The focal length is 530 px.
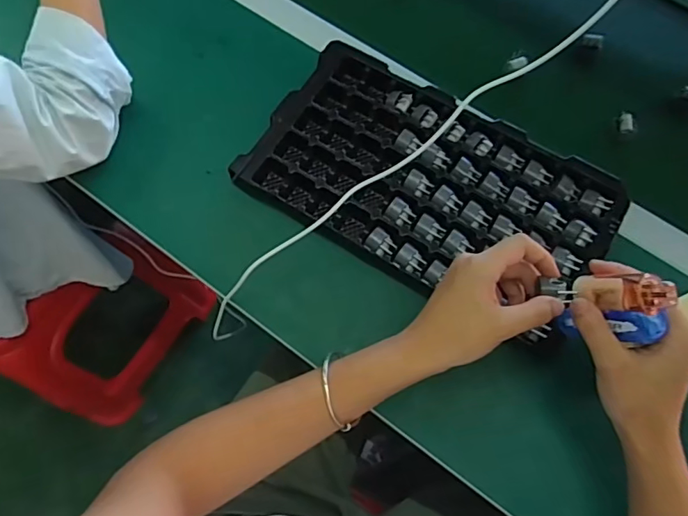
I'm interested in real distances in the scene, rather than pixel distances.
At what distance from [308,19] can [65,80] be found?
28.3 centimetres

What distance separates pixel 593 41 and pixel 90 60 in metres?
0.564

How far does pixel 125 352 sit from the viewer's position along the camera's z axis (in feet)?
3.839

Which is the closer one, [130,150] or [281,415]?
[281,415]

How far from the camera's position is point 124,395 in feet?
3.558

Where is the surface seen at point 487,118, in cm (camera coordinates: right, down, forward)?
(15.6, -15.2, 57.2)

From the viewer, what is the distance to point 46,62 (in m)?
0.485

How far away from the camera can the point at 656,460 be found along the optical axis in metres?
0.386

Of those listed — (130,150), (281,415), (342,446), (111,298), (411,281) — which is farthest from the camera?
(111,298)

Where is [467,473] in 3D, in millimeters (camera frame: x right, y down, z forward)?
(110, 193, 473)

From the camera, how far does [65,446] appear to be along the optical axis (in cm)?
116.7

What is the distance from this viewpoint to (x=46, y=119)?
0.479 meters

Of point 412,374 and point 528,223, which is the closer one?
point 412,374

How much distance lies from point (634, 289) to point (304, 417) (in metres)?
0.260

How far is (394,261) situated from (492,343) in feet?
0.485

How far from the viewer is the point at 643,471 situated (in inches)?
15.32

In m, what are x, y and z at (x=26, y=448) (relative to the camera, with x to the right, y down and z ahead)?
(-0.700, 0.420, 1.168)

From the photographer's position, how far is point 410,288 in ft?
1.669

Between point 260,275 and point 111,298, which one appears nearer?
point 260,275

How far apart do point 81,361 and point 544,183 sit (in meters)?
1.023

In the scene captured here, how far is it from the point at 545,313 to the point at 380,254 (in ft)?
0.568

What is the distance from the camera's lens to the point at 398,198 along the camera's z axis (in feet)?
1.759

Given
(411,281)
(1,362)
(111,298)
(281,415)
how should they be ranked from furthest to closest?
1. (111,298)
2. (1,362)
3. (411,281)
4. (281,415)
